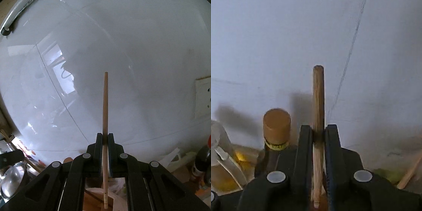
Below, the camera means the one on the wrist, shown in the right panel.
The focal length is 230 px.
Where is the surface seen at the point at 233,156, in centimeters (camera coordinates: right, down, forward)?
(-12.5, 8.0, 32.9)

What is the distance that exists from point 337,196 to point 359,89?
19.5 cm

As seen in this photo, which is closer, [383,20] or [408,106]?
[383,20]

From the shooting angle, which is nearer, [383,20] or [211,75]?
[383,20]

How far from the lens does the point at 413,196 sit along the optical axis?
73 millimetres

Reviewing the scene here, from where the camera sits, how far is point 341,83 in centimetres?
25.4

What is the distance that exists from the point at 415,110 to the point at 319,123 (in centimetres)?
19.9

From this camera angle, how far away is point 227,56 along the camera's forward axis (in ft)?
0.78

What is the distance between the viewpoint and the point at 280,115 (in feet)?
0.82

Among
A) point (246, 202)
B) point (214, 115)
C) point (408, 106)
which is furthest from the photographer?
point (214, 115)

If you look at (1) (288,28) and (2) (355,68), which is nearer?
(1) (288,28)

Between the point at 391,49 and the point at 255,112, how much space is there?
0.20 m

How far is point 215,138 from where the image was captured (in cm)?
28.6

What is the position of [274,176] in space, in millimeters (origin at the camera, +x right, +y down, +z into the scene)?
(-15, 26, 80)

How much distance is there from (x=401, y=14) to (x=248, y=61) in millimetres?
163

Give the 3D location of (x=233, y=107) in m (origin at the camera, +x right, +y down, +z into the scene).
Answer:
(-0.117, 0.005, 0.311)

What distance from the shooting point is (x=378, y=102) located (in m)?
0.27

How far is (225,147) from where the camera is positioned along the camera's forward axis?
301mm

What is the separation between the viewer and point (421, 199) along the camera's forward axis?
0.07 meters

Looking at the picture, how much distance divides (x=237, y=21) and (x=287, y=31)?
5.0 cm

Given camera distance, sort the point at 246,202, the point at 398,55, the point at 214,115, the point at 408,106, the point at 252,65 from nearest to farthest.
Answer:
1. the point at 246,202
2. the point at 398,55
3. the point at 252,65
4. the point at 408,106
5. the point at 214,115

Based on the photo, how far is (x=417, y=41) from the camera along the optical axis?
0.653 feet

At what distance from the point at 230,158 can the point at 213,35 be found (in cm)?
16.3
